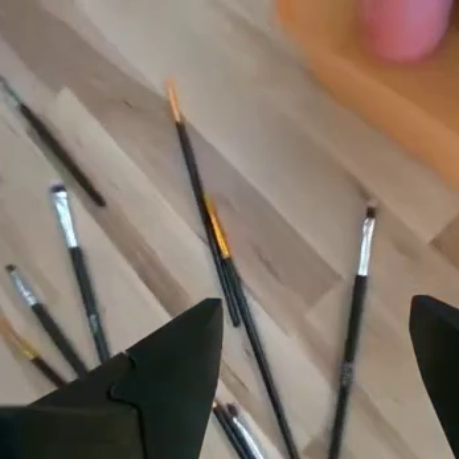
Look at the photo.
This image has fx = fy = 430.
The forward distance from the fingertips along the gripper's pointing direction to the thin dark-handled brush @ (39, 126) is 209 millimetres.
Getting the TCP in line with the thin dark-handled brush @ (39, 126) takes 182 millimetres left and 25 millimetres up.
